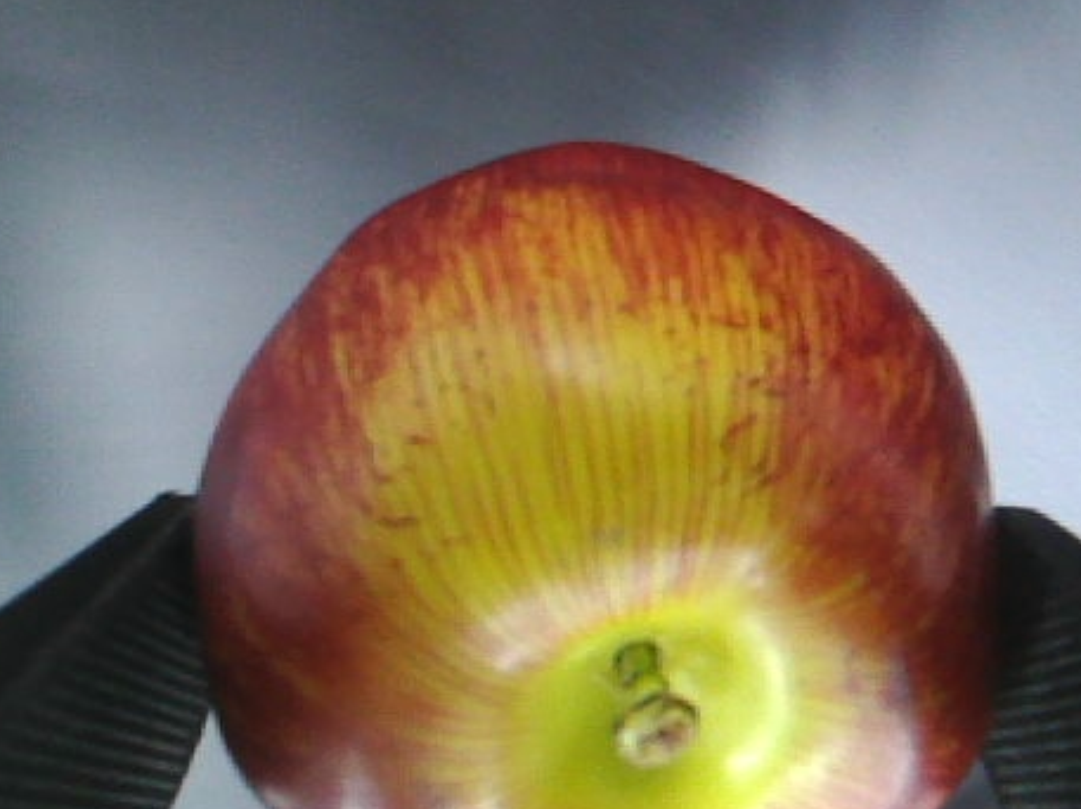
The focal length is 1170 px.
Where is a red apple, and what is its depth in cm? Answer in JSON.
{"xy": [597, 568], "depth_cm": 9.2}
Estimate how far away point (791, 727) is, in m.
0.102
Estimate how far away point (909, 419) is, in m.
0.099
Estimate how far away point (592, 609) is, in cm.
9.3
